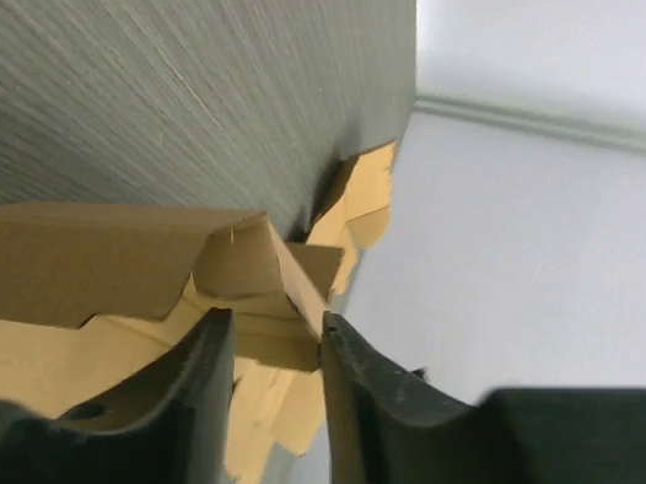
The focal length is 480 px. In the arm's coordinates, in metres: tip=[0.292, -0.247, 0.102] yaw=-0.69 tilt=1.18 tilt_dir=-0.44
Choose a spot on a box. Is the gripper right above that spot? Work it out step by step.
Box: at (58, 299)
Where the gripper would land: (53, 257)
Error right in the image ≈ -0.042 m
Error up in the image ≈ 0.031 m, ignoring height (the point only appears below the landing spot because of the viewpoint)
Image right, in the arm's axes = (cos(yaw), sin(yaw)) = (cos(-0.69), sin(-0.69)) = (0.771, -0.637)
Image up, in the arm's axes = (-sin(yaw), cos(yaw)) = (0.637, 0.771)
Move = error right × image right + error up × image up = -0.042 × (0.771, -0.637) + 0.031 × (0.637, 0.771) = (-0.013, 0.051) m
Goal = tip + move = (0.292, -0.247) + (-0.013, 0.051) = (0.279, -0.196) m
Length of the move = √((-0.013)² + 0.051²) = 0.053 m
Lined up (within 0.02 m)? 0.053 ≥ 0.02, so no
